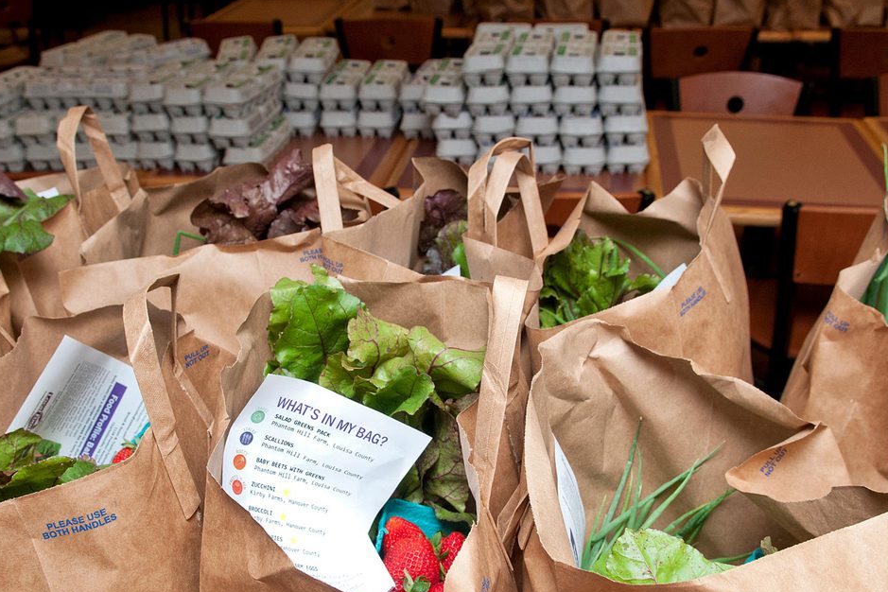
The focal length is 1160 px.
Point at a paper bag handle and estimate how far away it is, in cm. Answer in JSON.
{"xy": [159, 389], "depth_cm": 110.6}
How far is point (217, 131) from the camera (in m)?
2.522
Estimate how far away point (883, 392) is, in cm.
127.9
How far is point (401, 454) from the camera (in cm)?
110.7
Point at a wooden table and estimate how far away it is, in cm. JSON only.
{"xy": [774, 161], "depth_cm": 237.5}
